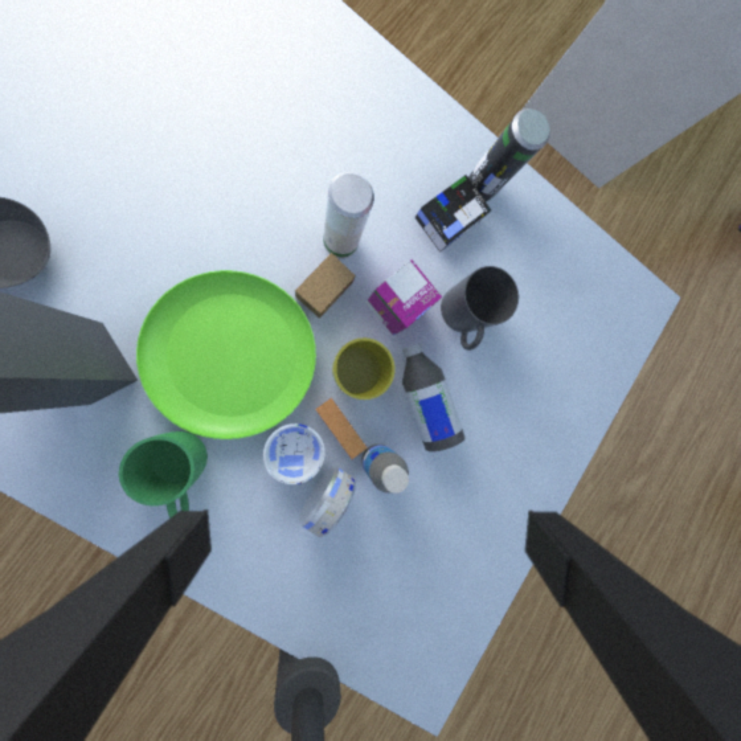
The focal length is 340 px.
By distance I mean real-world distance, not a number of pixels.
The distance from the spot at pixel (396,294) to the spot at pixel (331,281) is 9.4 centimetres.
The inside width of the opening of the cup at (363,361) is 7.4 centimetres.
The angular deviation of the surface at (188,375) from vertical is 90 degrees.
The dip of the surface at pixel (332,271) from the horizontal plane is 0 degrees.
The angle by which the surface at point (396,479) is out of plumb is 90 degrees.
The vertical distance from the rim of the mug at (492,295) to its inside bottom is 7.9 centimetres.
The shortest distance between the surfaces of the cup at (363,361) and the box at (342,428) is 1.7 centimetres.
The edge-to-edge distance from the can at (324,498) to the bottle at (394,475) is 1.9 centimetres.
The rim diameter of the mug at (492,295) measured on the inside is 7.8 centimetres.
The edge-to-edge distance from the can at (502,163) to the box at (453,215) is 0.9 centimetres.
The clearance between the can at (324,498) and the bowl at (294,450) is 1.4 centimetres.
